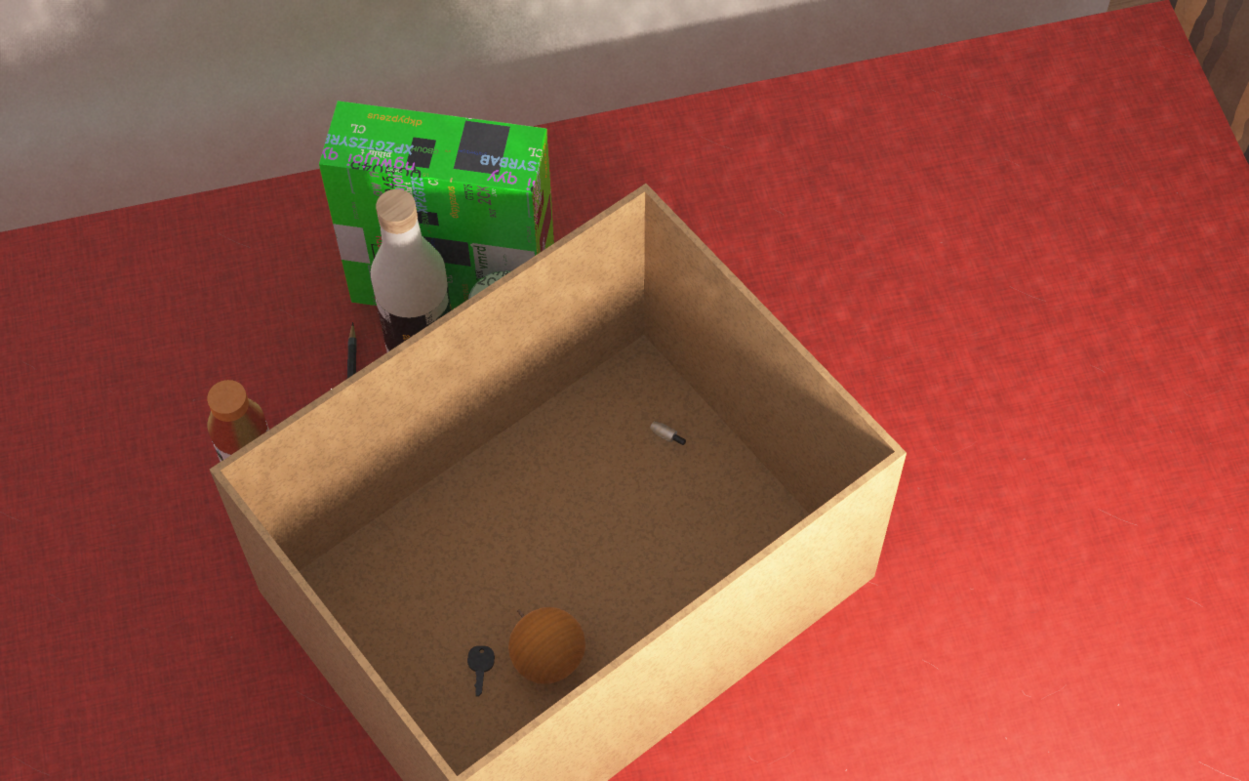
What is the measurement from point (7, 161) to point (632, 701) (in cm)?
87.8

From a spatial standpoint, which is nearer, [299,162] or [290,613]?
[290,613]

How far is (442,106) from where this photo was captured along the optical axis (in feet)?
6.548

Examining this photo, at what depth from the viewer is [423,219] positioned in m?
1.620

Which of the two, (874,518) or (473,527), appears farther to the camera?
(473,527)

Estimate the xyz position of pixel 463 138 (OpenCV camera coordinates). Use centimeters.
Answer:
(-12.7, -20.0, 158.6)

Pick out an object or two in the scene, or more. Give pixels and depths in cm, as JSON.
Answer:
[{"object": "key", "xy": [480, 664], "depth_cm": 158.6}, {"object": "box", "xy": [449, 184], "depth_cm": 157.0}]

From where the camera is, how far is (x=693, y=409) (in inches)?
66.95

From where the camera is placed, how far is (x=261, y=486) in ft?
4.882

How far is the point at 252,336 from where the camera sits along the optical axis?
174.1cm

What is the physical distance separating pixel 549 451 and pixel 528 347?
11.4 cm

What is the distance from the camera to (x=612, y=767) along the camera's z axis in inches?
60.17

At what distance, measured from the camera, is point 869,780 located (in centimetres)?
154.5

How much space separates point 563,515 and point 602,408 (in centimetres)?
10.6

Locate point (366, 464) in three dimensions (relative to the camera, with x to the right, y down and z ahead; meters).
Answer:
(-0.203, 0.058, 1.572)

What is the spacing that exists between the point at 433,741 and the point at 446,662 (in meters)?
0.066

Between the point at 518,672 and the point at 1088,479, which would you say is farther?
the point at 1088,479

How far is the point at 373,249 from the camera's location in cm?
167.4
